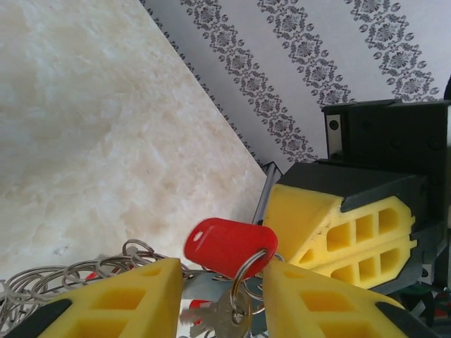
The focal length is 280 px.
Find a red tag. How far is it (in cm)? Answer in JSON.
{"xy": [220, 244], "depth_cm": 10.1}
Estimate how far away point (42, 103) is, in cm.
30.5
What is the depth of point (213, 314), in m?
0.10
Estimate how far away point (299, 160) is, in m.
0.70
